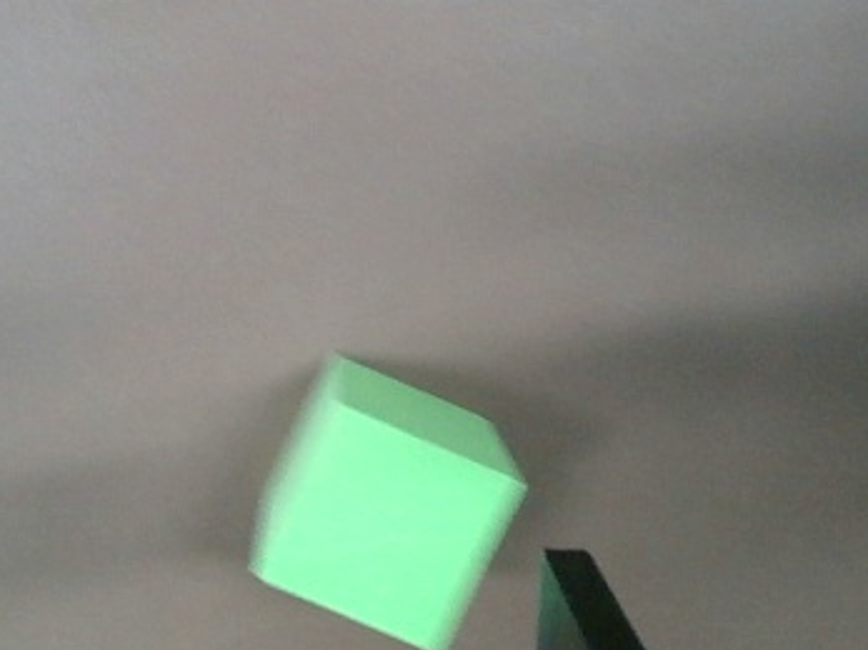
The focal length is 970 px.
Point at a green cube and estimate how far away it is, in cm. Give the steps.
Pixel: (386, 498)
Edges: (341, 614), (436, 399)
Span in the image = √((436 - 341)² + (614 - 399)²) = 235 px
Physical span ≈ 7.5 cm
Depth = focal length × physical span / span in the image = 970 × 7.5 / 235 = 31.0 cm
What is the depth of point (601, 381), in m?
0.344
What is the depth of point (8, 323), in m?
0.344
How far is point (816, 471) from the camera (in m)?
0.347
